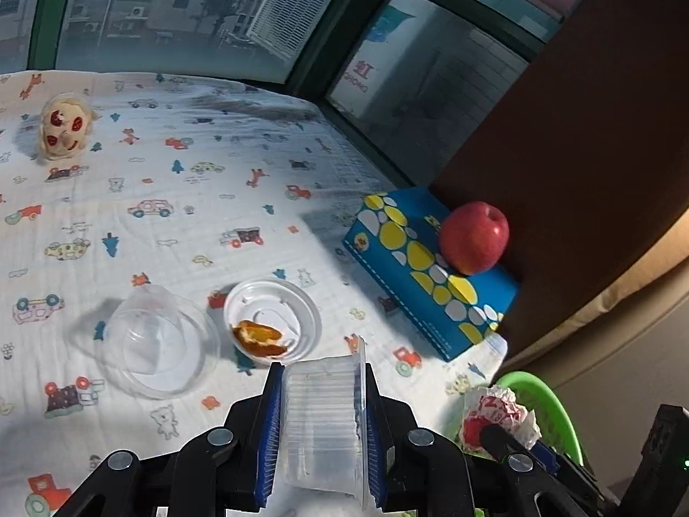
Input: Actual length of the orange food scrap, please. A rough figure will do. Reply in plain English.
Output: A ruler laid along the orange food scrap would read about 48 mm.
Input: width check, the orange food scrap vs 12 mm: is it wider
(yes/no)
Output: Yes
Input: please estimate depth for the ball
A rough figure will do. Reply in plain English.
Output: The ball sits 192 mm from the camera.
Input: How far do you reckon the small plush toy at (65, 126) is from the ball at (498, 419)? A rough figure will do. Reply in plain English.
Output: From the small plush toy to the ball it is 515 mm.
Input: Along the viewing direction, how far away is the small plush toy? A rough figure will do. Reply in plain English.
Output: Looking through the camera, the small plush toy is about 272 mm away.
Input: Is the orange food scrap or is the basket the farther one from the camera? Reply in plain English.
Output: Of the orange food scrap and the basket, the more remote from the camera is the basket.
